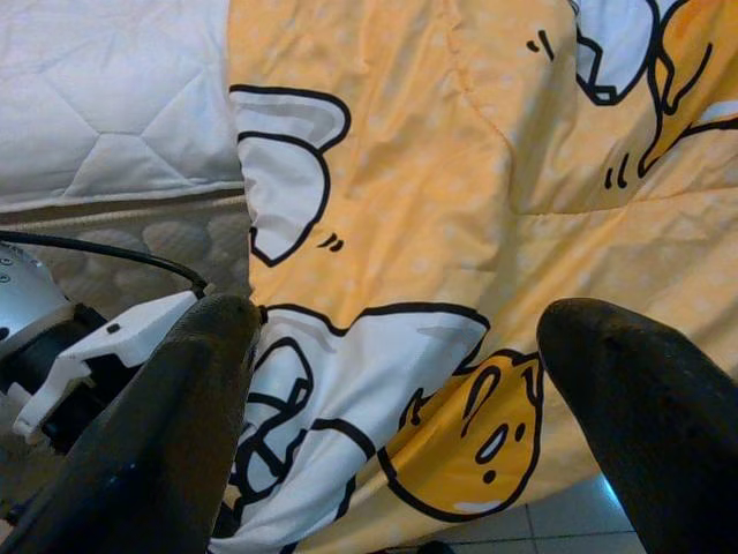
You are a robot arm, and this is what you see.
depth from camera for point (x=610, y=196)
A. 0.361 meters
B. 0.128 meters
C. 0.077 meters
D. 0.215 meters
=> A
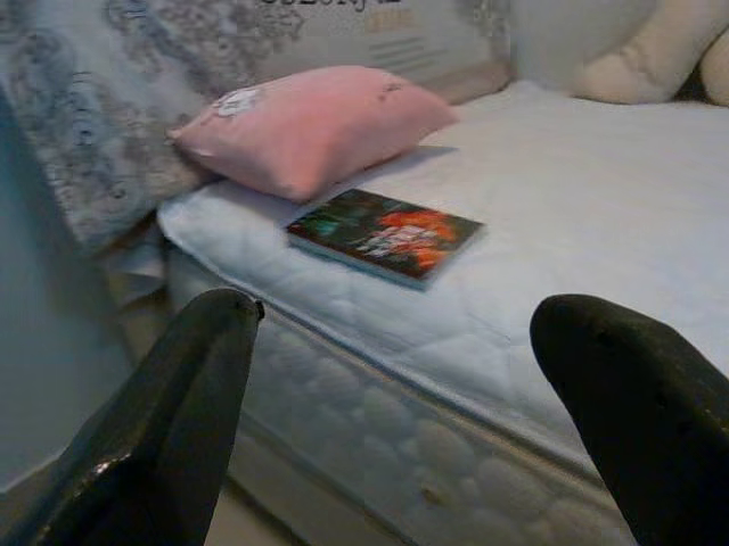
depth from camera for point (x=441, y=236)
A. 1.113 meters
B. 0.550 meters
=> B
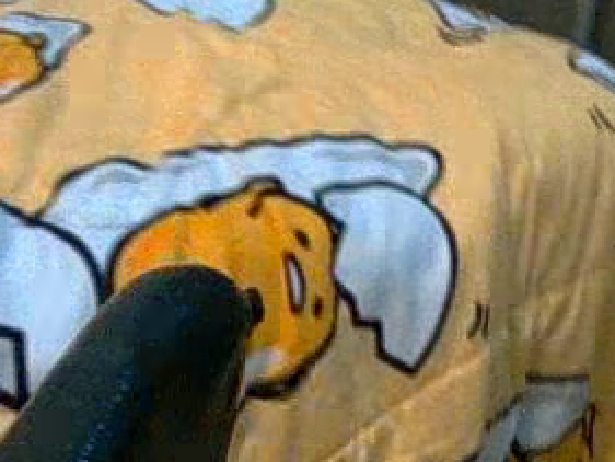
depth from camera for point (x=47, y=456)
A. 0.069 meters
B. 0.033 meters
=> A
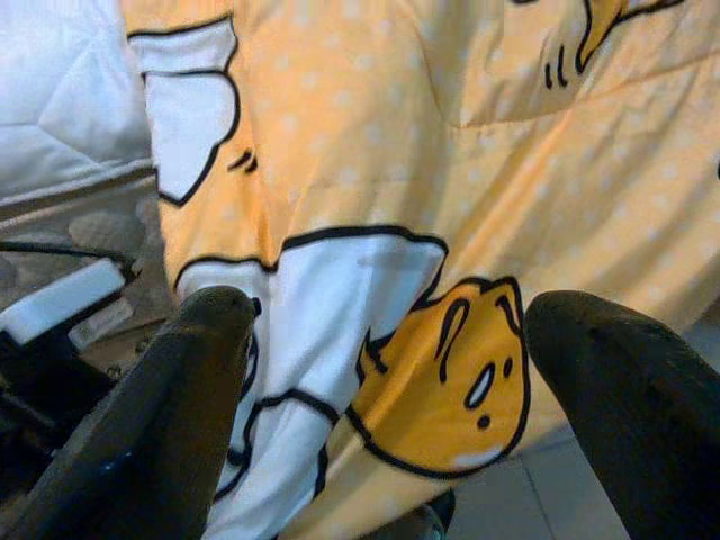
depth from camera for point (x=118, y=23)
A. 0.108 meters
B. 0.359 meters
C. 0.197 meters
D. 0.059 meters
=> B
